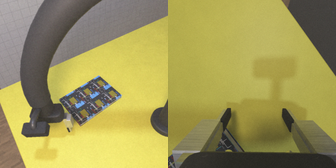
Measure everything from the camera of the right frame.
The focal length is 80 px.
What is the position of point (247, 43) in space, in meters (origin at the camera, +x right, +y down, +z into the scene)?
(-0.006, -0.059, 0.121)

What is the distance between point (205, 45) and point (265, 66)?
102mm

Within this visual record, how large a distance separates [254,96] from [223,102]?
0.053 meters

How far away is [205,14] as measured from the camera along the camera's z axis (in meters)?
0.127

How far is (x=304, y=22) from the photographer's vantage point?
0.441m

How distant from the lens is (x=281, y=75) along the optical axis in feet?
0.384

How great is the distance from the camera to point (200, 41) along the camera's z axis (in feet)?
0.442

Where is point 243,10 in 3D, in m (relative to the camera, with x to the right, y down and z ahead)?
(-0.012, -0.105, 0.116)

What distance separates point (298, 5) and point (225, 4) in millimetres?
489

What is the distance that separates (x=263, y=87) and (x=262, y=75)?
18mm

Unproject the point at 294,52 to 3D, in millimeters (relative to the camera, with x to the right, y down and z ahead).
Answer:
(58, -43, 110)

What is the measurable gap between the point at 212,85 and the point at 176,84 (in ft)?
0.235

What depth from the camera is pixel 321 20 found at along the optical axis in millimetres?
350

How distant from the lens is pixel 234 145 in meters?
0.139

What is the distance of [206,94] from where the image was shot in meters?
0.145

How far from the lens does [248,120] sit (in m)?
0.136

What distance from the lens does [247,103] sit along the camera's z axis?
0.133 metres

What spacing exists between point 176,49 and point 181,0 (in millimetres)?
77
